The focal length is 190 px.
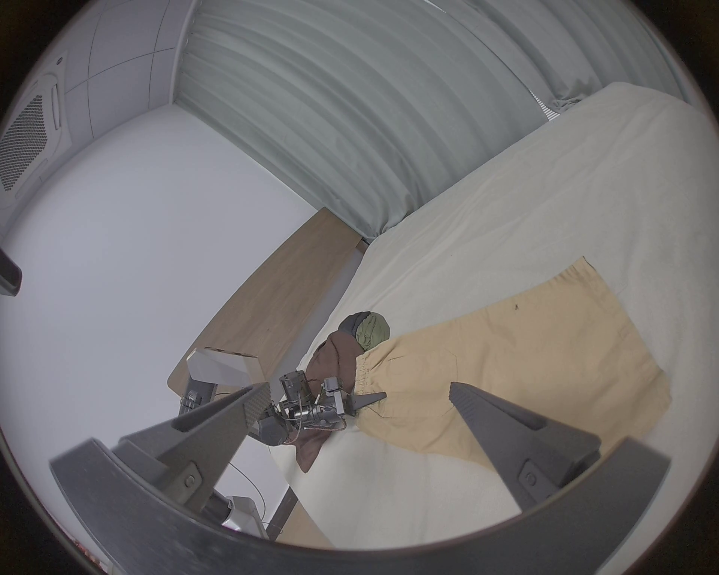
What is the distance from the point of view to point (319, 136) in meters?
1.050

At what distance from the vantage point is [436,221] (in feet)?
2.693

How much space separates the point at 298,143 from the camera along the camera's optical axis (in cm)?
112.0

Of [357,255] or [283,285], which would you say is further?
[357,255]

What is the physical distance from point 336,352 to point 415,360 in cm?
30.4

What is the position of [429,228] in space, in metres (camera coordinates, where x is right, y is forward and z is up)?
(0.319, 0.822, 0.269)

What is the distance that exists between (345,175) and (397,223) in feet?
1.636

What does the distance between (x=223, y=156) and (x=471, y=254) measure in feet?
5.919

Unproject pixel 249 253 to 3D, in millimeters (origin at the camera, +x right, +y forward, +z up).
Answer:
(-654, 1061, 205)

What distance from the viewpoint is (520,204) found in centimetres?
41.2

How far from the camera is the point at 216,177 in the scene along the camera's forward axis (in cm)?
108.1

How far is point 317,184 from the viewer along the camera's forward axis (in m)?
1.329

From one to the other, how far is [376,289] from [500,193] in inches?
23.43

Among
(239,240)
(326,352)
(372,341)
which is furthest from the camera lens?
(239,240)

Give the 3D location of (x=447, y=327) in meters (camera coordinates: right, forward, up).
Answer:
(0.167, 0.342, -0.074)

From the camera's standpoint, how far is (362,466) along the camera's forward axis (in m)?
0.293

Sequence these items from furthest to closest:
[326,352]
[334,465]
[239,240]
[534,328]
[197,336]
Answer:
1. [239,240]
2. [197,336]
3. [326,352]
4. [334,465]
5. [534,328]

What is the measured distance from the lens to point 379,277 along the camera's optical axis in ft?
2.890

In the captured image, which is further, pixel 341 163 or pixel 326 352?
pixel 341 163

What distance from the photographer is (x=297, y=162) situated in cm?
123.3

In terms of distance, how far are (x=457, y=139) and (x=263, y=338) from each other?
1.456m

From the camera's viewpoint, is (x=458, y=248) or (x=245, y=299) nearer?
(x=458, y=248)

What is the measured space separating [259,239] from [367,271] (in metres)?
0.717
